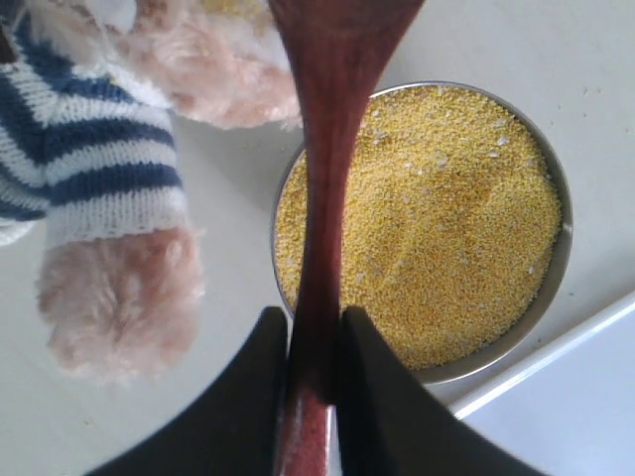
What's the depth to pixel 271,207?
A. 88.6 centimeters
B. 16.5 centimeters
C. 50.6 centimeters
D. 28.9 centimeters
D
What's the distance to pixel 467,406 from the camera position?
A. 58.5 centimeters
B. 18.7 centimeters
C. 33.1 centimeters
C
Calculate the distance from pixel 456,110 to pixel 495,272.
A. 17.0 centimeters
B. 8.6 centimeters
B
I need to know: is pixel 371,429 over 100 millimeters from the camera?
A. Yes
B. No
B
